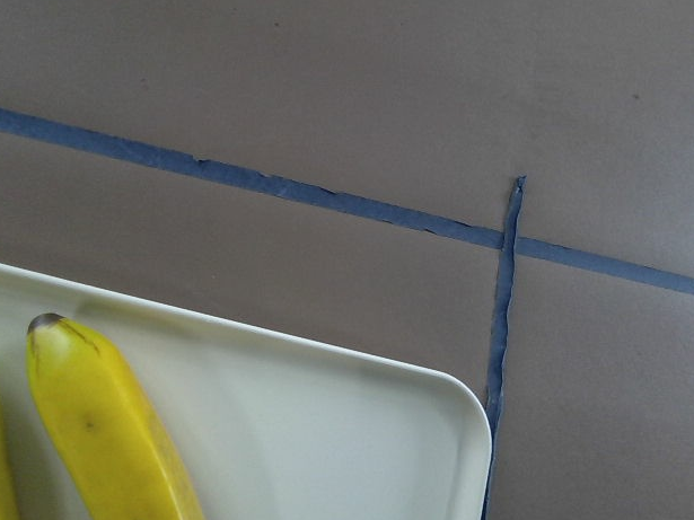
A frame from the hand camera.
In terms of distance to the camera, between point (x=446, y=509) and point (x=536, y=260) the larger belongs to point (x=536, y=260).
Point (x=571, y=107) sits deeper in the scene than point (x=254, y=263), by six centimetres.
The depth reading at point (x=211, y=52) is twenty-five centimetres.
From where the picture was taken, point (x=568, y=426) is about twenty-eight centimetres away.
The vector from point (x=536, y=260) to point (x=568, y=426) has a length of nine centimetres.
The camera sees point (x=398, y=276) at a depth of twenty-six centimetres.
